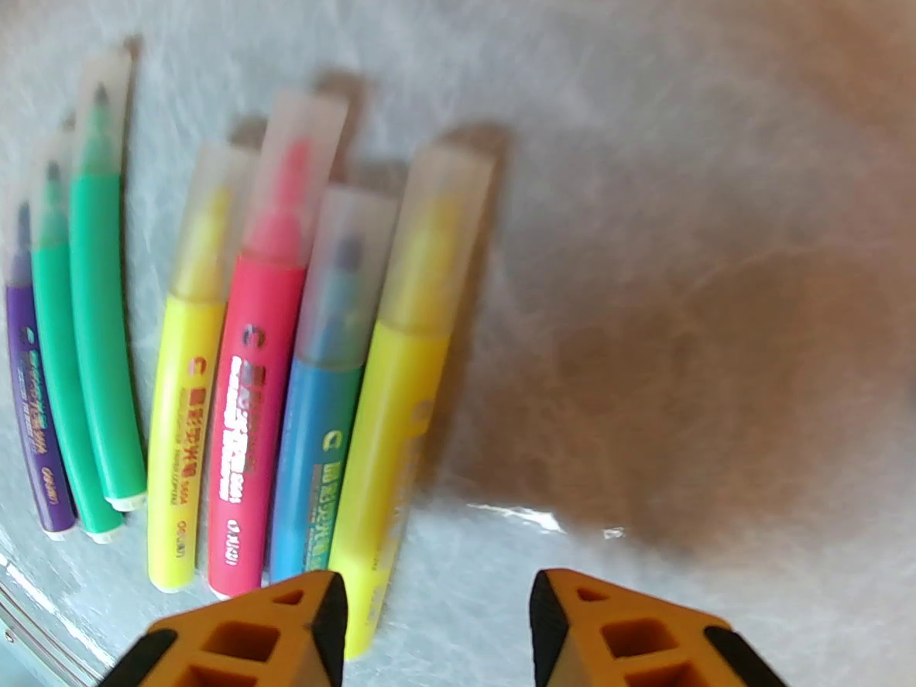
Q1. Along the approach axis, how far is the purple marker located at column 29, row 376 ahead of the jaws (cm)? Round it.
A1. 5

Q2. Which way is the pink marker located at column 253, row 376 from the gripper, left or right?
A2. left

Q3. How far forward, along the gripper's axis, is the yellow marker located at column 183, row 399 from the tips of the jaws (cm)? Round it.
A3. 4

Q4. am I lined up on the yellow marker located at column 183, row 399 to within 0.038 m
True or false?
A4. False

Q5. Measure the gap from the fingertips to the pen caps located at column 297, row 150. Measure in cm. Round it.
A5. 9

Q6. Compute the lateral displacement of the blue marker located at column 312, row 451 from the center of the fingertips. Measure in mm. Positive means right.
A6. -26

